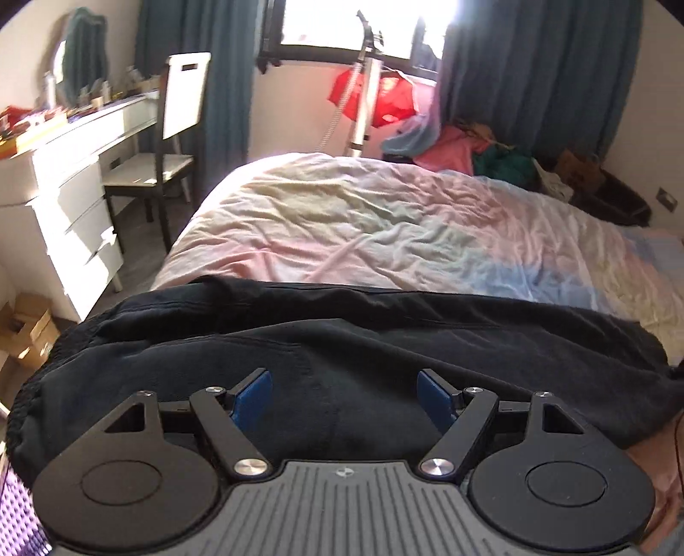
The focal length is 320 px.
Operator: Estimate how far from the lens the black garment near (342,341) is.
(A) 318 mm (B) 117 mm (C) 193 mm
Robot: A
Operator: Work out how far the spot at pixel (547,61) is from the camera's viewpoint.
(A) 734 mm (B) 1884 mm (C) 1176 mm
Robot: C
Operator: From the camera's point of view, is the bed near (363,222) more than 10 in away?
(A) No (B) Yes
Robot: B
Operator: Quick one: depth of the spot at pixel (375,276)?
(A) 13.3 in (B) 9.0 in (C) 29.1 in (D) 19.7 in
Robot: D
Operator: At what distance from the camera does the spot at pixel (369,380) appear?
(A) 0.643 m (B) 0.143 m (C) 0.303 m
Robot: C
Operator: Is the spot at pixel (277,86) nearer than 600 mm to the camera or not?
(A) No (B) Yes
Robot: A
